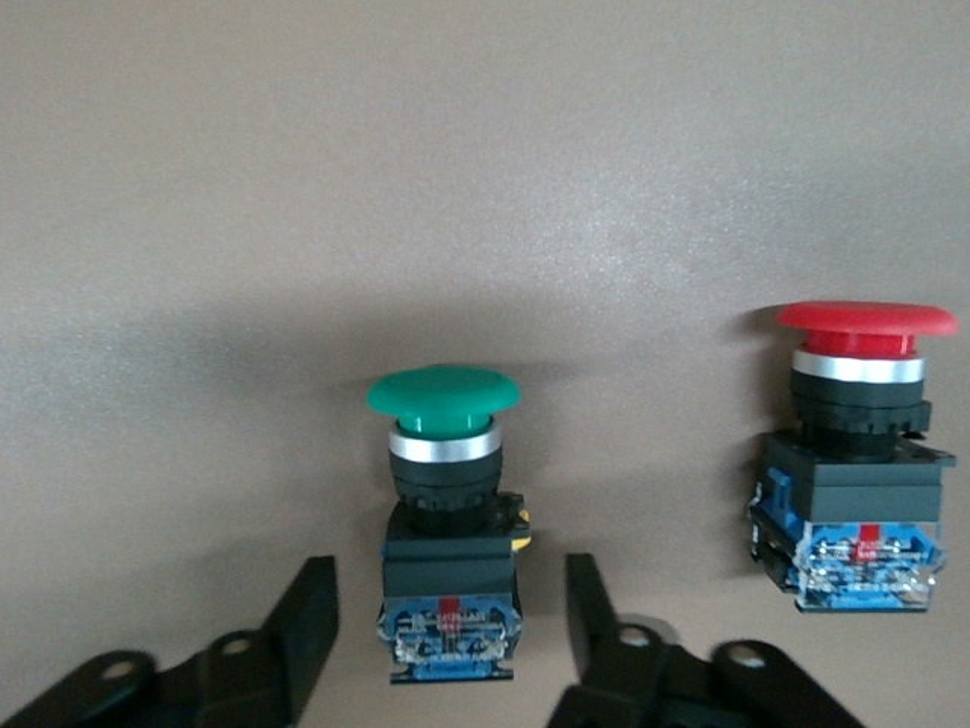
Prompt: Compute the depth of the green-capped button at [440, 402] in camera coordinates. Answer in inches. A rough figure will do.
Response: 5 inches

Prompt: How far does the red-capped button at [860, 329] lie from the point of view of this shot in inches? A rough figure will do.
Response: 5 inches

